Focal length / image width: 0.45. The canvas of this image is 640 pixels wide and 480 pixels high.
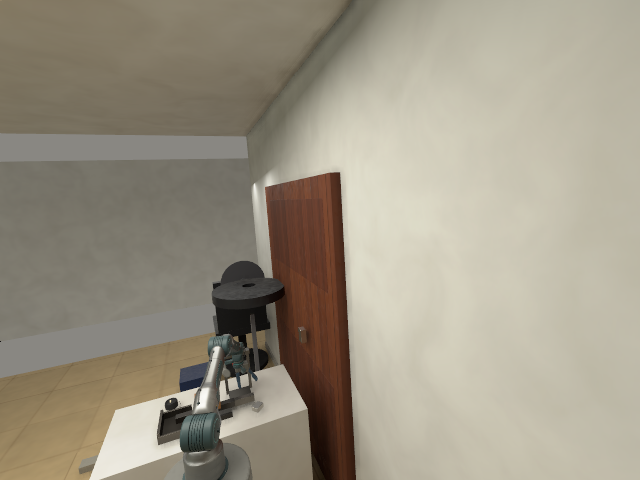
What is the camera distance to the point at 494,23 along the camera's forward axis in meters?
0.737

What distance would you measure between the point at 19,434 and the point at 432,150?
4307mm

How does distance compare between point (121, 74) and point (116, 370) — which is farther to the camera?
point (116, 370)

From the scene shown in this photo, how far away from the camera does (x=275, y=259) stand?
2.911 metres

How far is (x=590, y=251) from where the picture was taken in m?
0.609

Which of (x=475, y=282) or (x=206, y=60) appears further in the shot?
(x=206, y=60)

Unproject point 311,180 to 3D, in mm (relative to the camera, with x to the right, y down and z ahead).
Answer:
(-51, -355, 1809)

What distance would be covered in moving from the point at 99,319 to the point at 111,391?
265.1 centimetres

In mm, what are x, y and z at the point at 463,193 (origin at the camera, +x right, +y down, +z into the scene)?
(415, -135, 879)

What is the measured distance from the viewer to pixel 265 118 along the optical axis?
289.1 centimetres

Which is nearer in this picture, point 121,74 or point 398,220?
point 398,220

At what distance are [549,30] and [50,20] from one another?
183.6 cm

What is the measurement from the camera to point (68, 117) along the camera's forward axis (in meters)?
2.672

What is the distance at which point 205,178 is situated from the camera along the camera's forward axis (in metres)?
5.950

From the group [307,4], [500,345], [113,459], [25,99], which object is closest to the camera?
[500,345]

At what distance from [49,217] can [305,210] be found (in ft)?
17.857

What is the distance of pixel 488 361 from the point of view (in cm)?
86.5

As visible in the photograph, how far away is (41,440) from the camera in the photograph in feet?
9.158

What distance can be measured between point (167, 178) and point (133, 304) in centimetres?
245.7

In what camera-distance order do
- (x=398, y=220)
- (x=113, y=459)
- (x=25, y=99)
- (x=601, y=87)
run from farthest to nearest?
1. (x=25, y=99)
2. (x=113, y=459)
3. (x=398, y=220)
4. (x=601, y=87)

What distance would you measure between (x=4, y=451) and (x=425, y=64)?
4.320m

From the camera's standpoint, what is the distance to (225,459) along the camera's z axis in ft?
4.137

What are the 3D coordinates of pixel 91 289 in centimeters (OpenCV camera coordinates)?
(-409.2, 88.6, 543.6)
